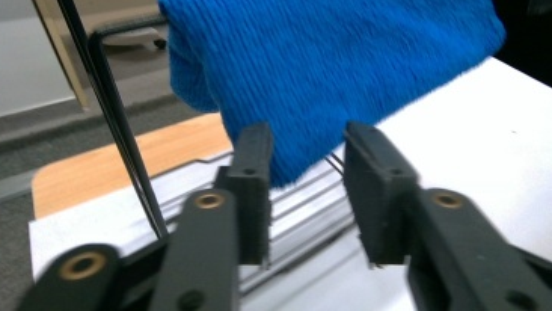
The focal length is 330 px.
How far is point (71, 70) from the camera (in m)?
1.244
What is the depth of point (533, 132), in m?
0.495
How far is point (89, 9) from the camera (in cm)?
116.6
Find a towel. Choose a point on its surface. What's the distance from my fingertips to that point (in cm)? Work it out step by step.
Where the fingertips would meet: at (301, 151), depth ≈ 11.4 cm
Towel: at (331, 46), depth ≈ 14.0 cm
Forward = object depth - fingertip depth = 14.0 - 11.4 = 2.6 cm
Right of the fingertips ≈ 1.5 cm
Down from the fingertips ≈ -4.3 cm
Distance = √(forward² + right² + down²) = √(2.6² + 1.5² + (-4.3)²) = 5.2 cm
